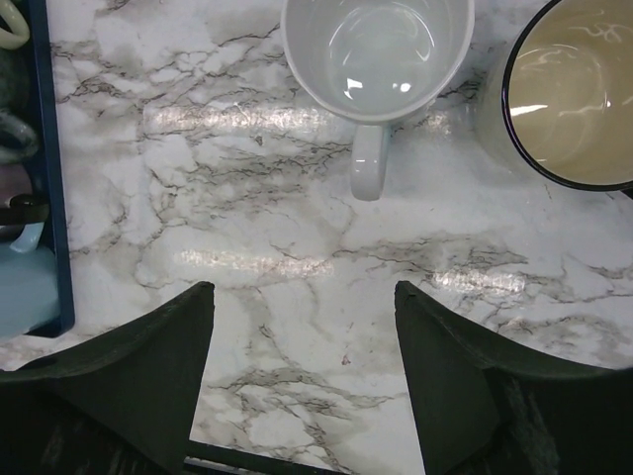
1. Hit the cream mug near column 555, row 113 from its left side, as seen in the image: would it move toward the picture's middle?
no
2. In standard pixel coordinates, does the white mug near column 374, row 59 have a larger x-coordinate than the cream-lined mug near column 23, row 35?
yes
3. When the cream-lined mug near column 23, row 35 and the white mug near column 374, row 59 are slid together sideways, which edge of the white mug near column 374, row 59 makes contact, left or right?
left
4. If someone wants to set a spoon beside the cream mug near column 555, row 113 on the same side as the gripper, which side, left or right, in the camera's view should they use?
left
